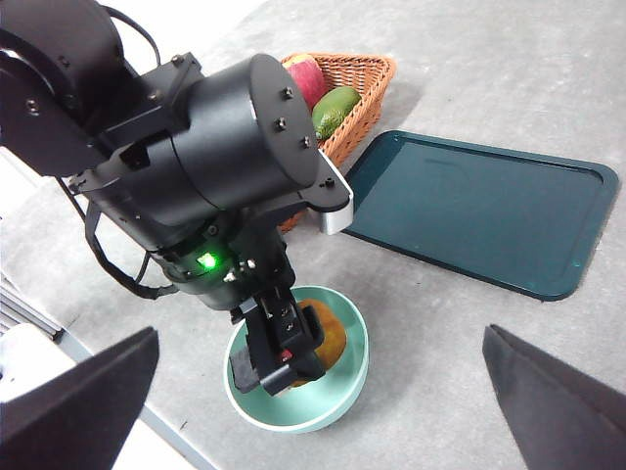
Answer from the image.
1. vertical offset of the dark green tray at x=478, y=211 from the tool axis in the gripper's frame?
down: 68mm
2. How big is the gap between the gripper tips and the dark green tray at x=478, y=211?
around 359mm
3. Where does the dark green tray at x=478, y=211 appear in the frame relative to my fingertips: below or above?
above
